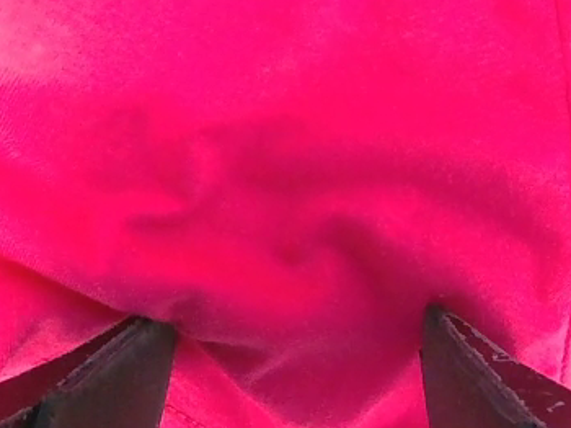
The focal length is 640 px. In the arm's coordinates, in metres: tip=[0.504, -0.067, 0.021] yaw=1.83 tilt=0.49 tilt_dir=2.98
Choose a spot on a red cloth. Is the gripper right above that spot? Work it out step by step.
Red cloth: pixel (268, 98)
Going straight down, the gripper lands at: (293, 316)
Offset right in the image ≈ -0.005 m
Offset up in the image ≈ 0.052 m
Image right, in the arm's axes = (cos(yaw), sin(yaw)) = (cos(1.83), sin(1.83)) = (-0.256, 0.967)
Image up, in the arm's axes = (-sin(yaw), cos(yaw)) = (-0.967, -0.256)
Move = offset right × image right + offset up × image up = -0.005 × (-0.256, 0.967) + 0.052 × (-0.967, -0.256) = (-0.049, -0.018) m
Target = tip + move = (0.504, -0.067) + (-0.049, -0.018) = (0.455, -0.085) m
Distance to move = √((-0.049)² + (-0.018)²) = 0.052 m
Lined up (within 0.02 m)? 0.052 ≥ 0.02, so no
